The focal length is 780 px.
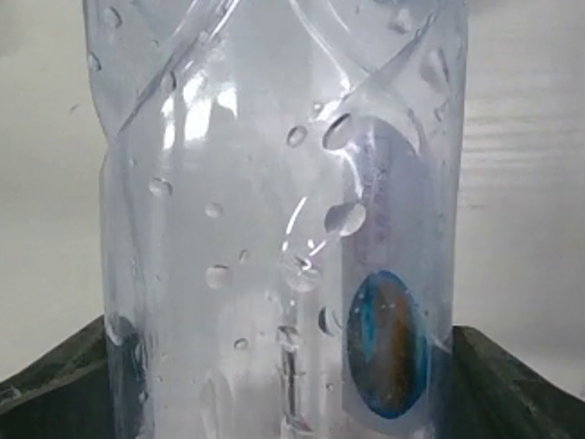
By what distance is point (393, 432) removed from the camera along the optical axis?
4.06 inches

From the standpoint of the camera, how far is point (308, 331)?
9.8cm

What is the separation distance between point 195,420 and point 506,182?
6.52 inches

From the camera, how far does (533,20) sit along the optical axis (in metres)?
0.238

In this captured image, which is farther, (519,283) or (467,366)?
(519,283)

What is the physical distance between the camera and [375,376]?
10.0 centimetres

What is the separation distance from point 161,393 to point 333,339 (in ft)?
0.080

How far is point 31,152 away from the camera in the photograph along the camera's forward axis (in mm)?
306

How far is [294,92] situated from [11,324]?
25.3 centimetres

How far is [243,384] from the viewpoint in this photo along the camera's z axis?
0.099m

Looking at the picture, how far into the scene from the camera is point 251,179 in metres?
0.094

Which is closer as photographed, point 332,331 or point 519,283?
point 332,331

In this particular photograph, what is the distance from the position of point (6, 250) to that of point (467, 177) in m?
0.184

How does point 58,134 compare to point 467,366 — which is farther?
point 58,134

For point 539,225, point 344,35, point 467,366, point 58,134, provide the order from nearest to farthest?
1. point 344,35
2. point 467,366
3. point 539,225
4. point 58,134

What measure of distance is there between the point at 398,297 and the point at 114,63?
46 mm

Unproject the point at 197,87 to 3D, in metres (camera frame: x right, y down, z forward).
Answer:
(-0.011, -0.016, 0.092)

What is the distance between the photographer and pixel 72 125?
0.980 ft

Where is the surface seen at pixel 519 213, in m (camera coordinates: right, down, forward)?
(0.070, -0.002, 0.240)

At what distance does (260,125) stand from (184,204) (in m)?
0.014

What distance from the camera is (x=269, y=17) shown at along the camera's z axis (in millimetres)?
91

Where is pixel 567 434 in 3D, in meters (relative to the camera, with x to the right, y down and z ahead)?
(0.031, 0.024, 0.085)

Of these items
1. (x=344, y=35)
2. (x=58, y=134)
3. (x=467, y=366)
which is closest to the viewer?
(x=344, y=35)
